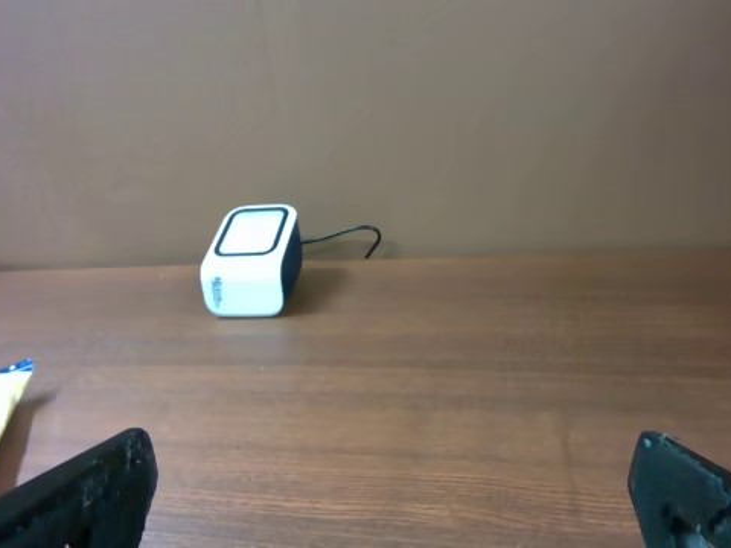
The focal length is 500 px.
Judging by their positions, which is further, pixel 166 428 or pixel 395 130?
pixel 395 130

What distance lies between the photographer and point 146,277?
26.26 inches

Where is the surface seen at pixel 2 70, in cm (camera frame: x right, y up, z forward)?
(-44.2, 24.8, 62.2)

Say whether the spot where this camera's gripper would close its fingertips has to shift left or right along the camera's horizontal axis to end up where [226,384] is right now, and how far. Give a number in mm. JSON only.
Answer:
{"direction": "left", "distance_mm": 124}

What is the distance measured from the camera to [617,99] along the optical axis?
51.3cm

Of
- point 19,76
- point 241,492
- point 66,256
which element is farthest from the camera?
point 66,256

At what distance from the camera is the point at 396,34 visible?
0.524 metres

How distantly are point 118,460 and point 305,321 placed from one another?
0.430m

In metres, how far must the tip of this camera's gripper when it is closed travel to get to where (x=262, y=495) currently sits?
0.259

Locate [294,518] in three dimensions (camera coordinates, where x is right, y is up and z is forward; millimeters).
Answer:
(-42, -148, 301)

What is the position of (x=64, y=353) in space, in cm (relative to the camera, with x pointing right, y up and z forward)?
(-30.1, -8.0, 51.0)

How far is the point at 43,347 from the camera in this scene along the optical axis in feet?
1.732

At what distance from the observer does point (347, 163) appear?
600 millimetres

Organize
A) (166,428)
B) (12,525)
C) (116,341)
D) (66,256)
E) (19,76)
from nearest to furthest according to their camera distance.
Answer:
(12,525), (166,428), (116,341), (19,76), (66,256)

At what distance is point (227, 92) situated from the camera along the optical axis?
0.586 meters

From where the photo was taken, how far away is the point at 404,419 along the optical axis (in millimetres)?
366

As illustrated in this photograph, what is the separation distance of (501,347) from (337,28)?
37.7 centimetres

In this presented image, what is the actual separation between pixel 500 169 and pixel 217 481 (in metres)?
0.435

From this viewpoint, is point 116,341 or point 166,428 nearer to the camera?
point 166,428

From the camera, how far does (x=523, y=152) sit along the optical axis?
0.557 metres

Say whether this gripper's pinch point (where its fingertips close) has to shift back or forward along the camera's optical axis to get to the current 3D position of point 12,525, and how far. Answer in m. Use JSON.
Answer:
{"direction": "back", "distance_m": 0.031}

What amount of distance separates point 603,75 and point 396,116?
225 millimetres

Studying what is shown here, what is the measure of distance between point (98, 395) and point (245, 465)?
0.589 ft

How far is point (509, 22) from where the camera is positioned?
1.637ft

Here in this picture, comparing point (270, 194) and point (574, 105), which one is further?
point (270, 194)

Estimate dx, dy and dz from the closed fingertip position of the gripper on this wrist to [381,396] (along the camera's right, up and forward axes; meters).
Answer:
(0.008, -0.063, 0.298)

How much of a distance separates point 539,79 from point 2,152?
2.255ft
